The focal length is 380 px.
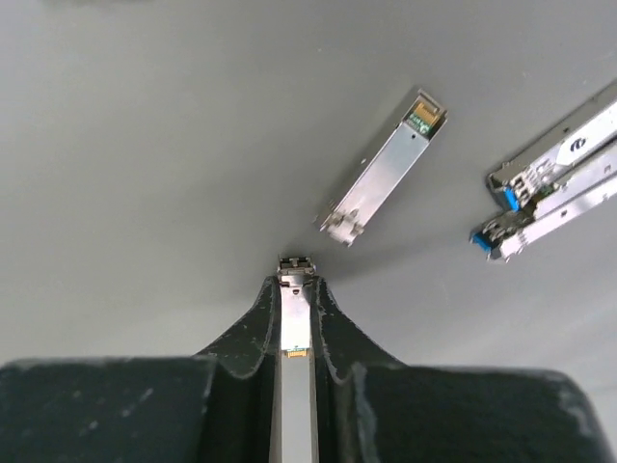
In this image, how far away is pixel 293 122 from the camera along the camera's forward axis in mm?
121

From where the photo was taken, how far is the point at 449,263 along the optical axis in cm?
16.3

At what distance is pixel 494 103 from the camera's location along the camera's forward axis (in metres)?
0.13

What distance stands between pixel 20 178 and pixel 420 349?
0.18 meters

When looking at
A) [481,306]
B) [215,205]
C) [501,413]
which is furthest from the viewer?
[481,306]

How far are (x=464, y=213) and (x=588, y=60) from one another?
0.06 metres

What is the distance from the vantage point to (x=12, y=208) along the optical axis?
12.1 cm

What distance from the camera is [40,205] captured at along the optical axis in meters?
0.12

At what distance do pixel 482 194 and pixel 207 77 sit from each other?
108 millimetres

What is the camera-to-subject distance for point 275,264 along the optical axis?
14.9 cm

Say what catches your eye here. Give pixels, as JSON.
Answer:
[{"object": "slim silver plug", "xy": [293, 323]}]

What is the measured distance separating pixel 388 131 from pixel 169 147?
0.07 meters

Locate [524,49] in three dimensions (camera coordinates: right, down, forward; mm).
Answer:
(69, -59, 120)

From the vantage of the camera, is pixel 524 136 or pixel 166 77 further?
pixel 524 136

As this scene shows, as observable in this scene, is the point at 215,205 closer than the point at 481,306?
Yes

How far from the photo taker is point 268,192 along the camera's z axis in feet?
0.43

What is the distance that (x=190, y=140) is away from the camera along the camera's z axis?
0.12 metres

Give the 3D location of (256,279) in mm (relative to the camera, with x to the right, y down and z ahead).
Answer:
(-20, 18, 151)
